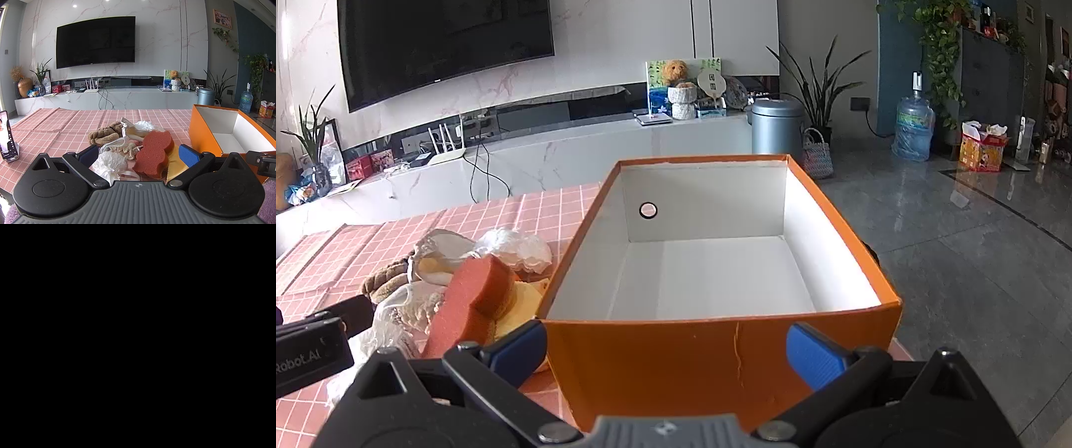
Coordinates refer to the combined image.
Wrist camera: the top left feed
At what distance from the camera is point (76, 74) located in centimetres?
173.5

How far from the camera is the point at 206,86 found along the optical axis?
1.881m

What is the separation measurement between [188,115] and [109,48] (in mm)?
1446

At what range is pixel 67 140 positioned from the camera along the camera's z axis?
40.9 cm

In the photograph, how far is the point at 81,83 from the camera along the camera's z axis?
1.782 m

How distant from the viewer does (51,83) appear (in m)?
1.753

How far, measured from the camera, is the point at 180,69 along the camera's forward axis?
1.784 metres

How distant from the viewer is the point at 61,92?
5.761 feet

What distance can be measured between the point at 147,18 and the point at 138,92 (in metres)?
1.125

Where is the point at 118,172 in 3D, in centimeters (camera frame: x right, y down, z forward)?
(-4.2, 11.7, 24.4)

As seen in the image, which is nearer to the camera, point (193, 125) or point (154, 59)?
point (193, 125)

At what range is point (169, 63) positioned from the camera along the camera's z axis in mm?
1746

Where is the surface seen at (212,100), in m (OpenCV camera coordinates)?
(0.967, -0.186, 1.488)

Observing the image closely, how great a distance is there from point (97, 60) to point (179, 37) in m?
1.234

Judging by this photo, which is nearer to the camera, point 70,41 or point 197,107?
point 197,107

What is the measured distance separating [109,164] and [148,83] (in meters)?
1.714

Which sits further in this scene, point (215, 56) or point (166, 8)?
point (215, 56)
